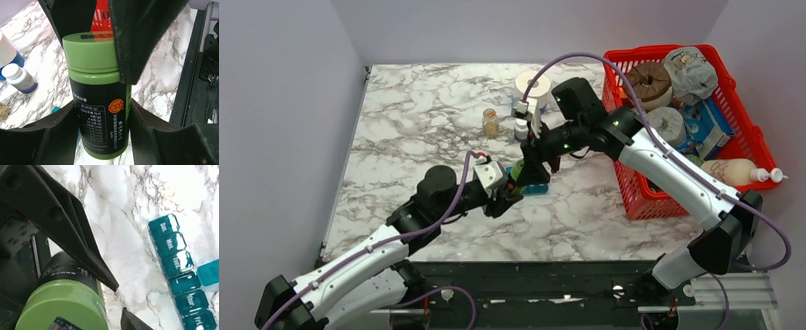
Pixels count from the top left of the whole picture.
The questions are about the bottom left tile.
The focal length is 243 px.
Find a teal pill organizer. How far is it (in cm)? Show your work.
Location: (186, 286)
Edges: (170, 288), (198, 278)
Apparent span = √((198 - 170)² + (288 - 278)²) = 30 px
Physical span ≈ 4.0 cm
Distance from the camera = focal length · physical span / apparent span = 243 · 4.0 / 30 = 32.4 cm
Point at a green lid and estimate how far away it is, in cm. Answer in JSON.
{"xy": [61, 329], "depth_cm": 12.0}
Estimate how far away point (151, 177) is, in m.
0.384
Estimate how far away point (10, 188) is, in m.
0.113
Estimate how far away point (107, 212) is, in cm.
40.5
